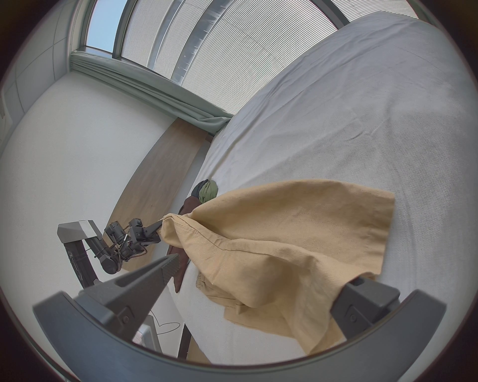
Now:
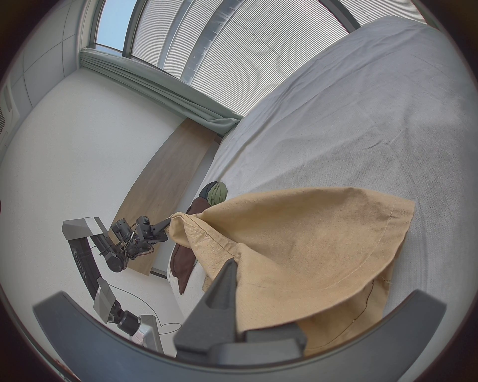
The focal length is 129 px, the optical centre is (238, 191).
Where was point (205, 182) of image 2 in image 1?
[197, 181]
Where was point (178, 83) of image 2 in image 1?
[169, 83]
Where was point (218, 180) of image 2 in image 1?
[209, 178]
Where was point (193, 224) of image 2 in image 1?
[183, 223]
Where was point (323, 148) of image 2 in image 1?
[307, 142]
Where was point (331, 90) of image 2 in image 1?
[317, 86]
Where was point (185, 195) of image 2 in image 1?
[178, 194]
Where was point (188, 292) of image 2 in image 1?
[183, 290]
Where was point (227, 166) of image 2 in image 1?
[218, 164]
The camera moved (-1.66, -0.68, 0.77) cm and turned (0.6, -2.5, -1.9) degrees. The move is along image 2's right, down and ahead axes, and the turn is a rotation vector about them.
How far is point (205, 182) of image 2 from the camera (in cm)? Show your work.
Match in image 1: (197, 181)
Lens distortion: small
With the camera's turn undone = (197, 181) rotated by (-0.6, 2.5, 1.9) degrees = (203, 181)
Disparity in x = 203 - 205 = -2 px, too small to triangulate
Depth: about 93.1 cm
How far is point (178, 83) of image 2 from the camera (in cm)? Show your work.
Match in image 1: (169, 83)
Lens distortion: too large to triangulate
Depth: about 90.8 cm
